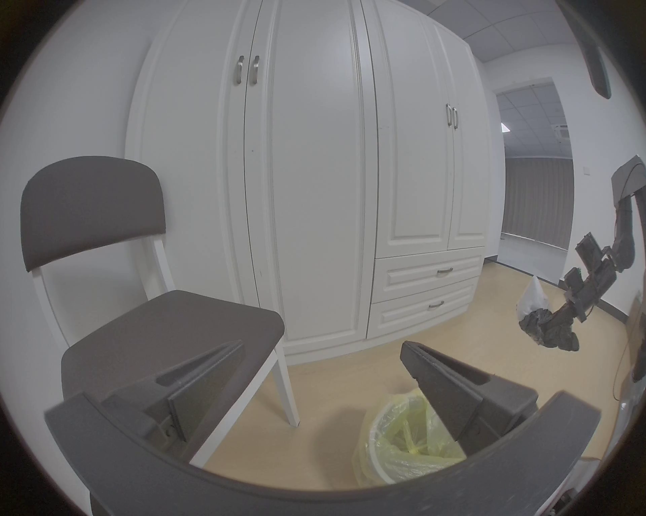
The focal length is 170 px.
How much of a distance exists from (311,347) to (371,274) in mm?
369

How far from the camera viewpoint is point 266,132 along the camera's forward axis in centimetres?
39.2

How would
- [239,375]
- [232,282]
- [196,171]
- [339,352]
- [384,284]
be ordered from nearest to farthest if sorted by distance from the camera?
[239,375] < [196,171] < [232,282] < [384,284] < [339,352]

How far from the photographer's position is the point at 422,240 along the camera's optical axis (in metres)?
0.63

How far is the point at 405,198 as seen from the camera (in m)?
0.56

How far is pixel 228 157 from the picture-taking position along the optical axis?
1.270 feet

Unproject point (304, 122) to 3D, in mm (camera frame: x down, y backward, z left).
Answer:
(-382, -408, 49)

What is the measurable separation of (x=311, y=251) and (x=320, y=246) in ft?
0.11

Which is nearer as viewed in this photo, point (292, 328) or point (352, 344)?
point (292, 328)

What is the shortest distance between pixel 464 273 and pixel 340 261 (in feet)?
2.43

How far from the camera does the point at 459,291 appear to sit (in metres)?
0.81

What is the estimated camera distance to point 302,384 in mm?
573

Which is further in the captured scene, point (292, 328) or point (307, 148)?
point (292, 328)

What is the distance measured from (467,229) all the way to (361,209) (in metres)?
0.61

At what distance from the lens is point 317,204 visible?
0.49 meters

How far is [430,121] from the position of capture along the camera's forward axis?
489 millimetres

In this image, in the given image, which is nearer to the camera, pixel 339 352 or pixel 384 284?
pixel 384 284

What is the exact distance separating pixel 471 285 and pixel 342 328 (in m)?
0.83

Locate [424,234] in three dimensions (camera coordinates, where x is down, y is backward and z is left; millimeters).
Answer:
(-99, -625, -400)

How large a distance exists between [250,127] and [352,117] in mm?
296

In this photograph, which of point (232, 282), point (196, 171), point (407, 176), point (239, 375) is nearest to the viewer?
point (239, 375)

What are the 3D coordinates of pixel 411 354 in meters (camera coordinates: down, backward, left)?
(0.049, -0.076, -0.045)

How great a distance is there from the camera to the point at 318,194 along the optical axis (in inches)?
18.93
